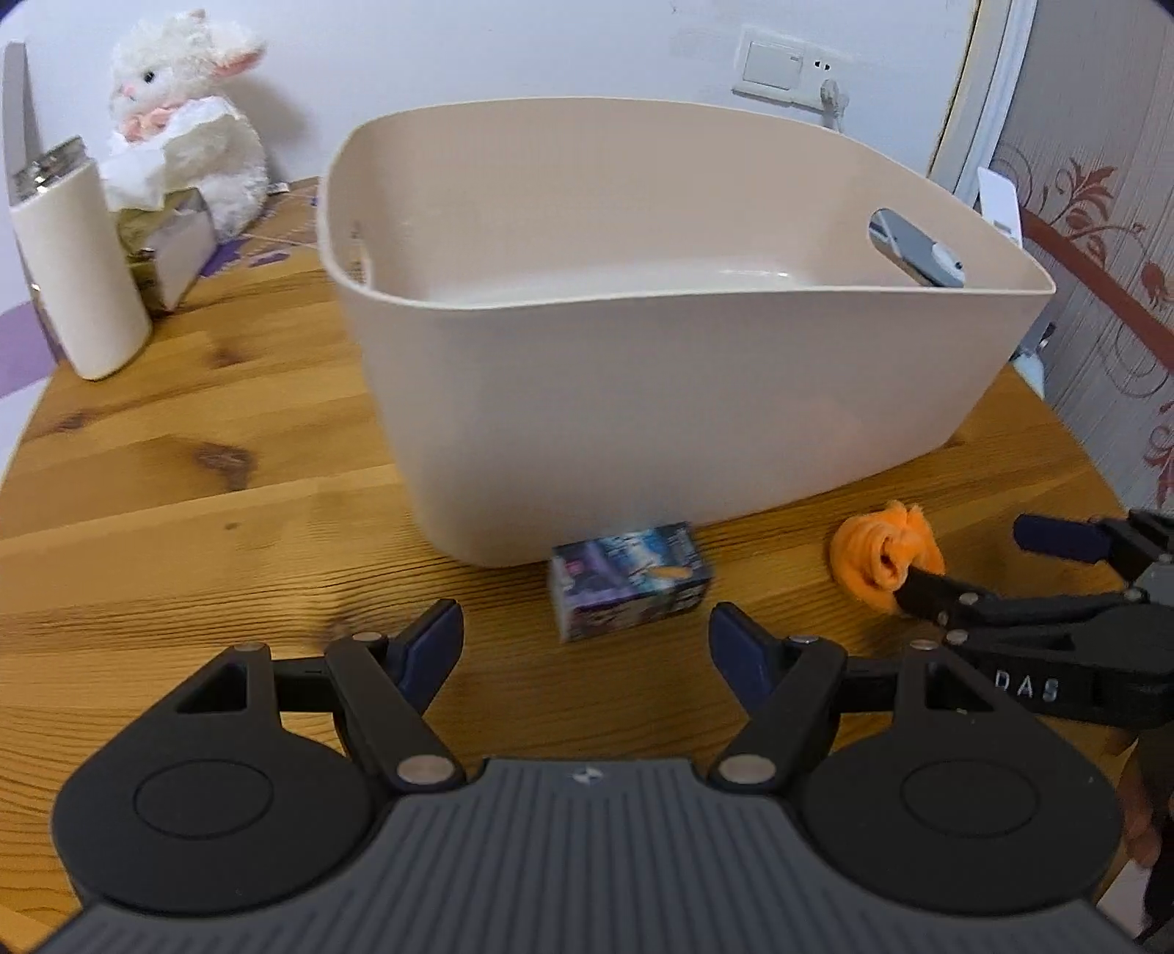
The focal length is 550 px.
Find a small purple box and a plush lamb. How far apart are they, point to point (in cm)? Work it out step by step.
Small purple box: pixel (632, 582), depth: about 17.2 cm
Plush lamb: pixel (191, 125), depth: about 26.7 cm
Gap in the image plane: about 43.7 cm
Depth gap = 26.7 - 17.2 = 9.5 cm
Total distance = sqrt(gap in the image plane^2 + depth gap^2) = sqrt(43.7^2 + 9.5^2) = 44.7 cm
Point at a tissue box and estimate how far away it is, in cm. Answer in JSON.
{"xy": [166, 243], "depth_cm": 26.9}
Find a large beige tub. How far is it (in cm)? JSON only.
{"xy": [661, 412], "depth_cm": 13.5}
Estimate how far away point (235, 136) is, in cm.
31.8
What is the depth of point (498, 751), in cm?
15.5
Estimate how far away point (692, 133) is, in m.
0.27
